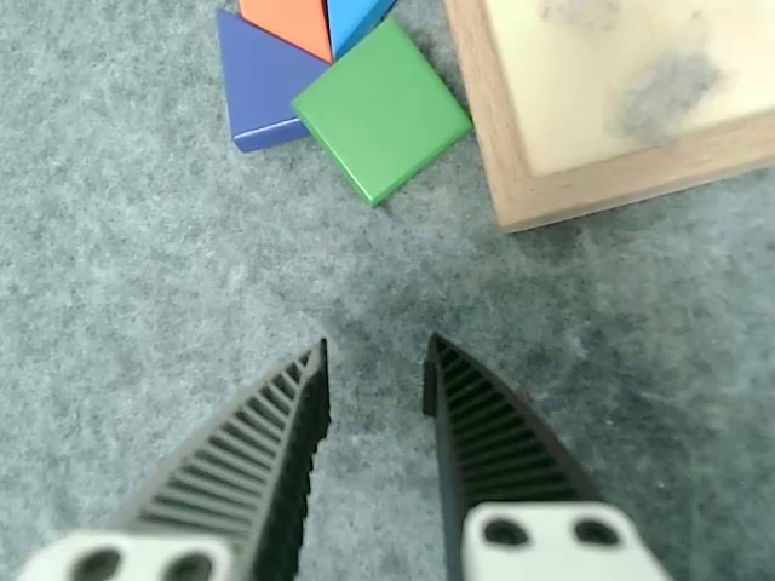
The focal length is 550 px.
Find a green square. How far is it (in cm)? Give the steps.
Pixel: (380, 109)
Edge pixels: (340, 61), (425, 165)
Size in the image = sqrt((425 - 340)^2 + (165 - 61)^2) = 134 px
Actual size ≈ 3.5 cm
Distance from the camera = focal length * actual size / size in the image = 550 * 3.5 / 134 = 14.4 cm
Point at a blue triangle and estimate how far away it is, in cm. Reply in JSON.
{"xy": [268, 72], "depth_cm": 16.0}
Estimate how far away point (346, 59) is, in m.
0.14
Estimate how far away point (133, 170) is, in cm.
17.3
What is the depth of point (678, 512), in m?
0.12
